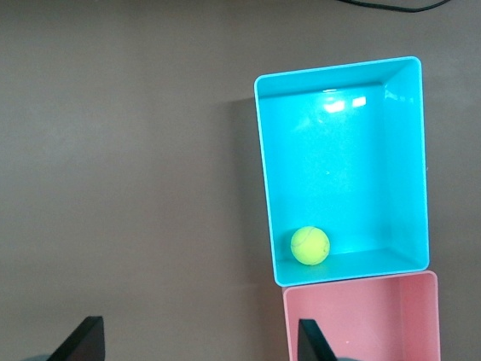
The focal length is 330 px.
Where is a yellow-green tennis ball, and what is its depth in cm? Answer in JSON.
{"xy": [310, 247], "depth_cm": 56.4}
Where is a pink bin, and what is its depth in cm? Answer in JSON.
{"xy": [379, 320], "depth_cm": 61.0}
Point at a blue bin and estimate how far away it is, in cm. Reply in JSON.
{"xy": [341, 127], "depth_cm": 57.7}
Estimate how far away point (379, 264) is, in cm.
53.9
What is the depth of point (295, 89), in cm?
54.8
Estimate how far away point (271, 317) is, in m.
0.621
